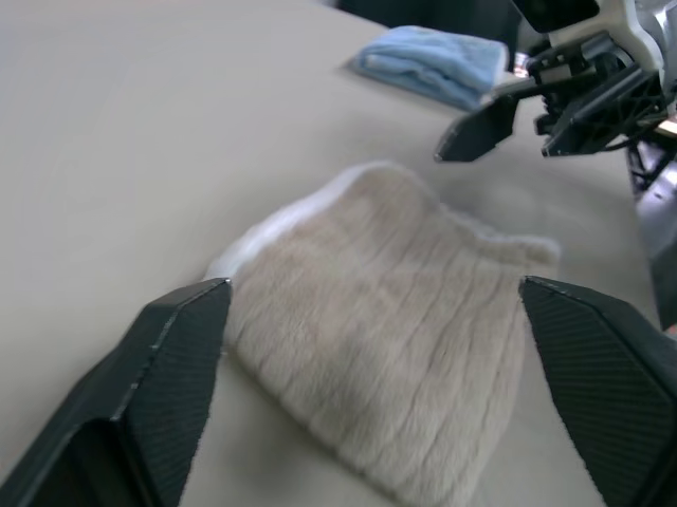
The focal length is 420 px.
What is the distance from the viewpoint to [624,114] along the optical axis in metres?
0.20

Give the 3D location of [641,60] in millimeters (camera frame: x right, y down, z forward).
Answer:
(162, -105, 221)

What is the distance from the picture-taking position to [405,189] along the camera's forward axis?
10.67 inches

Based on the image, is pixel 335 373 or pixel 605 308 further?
pixel 335 373

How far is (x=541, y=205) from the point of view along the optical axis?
32.4 cm

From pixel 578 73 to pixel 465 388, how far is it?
0.18 meters

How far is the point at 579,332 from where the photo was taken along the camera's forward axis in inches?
3.05

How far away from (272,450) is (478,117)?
223mm

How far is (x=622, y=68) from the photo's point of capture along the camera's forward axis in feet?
0.72

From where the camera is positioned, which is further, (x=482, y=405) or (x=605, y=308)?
(x=482, y=405)

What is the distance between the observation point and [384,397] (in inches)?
6.17

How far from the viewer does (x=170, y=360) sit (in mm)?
68

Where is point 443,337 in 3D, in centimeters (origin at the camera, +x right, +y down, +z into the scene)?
(4.6, 3.6, 18.5)

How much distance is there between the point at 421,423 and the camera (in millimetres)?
154

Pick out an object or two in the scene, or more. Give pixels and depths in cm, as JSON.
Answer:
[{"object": "towel", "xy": [391, 349], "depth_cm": 17.3}]

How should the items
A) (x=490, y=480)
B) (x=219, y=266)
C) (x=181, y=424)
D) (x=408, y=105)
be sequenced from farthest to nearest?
(x=408, y=105) → (x=219, y=266) → (x=490, y=480) → (x=181, y=424)

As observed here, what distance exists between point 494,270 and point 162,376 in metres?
0.21

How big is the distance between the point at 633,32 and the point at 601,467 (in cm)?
24.7
